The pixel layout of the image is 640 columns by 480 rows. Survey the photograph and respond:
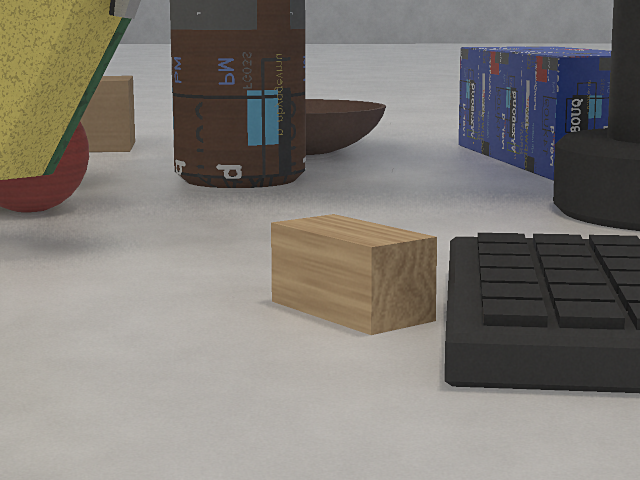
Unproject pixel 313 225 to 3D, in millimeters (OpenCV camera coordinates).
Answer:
(-2, -5, 363)

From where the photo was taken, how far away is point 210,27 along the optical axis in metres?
0.59

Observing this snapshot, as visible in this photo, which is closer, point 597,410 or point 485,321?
point 597,410

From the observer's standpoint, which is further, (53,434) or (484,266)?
(484,266)

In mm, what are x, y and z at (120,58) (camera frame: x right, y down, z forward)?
(-412, -375, 2372)

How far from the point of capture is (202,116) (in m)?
0.61

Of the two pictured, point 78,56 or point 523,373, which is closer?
point 523,373

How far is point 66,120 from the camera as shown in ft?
1.47

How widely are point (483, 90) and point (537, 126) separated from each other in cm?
9.9

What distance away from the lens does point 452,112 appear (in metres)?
1.07

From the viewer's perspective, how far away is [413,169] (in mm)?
686

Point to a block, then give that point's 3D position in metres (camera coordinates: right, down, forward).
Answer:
(354, 272), at (0.010, 0.010, 0.337)

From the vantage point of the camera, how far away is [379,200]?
22.59 inches

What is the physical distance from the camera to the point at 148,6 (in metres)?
3.44

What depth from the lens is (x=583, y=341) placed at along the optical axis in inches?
11.07

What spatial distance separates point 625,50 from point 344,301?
0.766ft

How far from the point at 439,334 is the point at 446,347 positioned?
5.1 cm

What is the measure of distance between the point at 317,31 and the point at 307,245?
313.3 centimetres
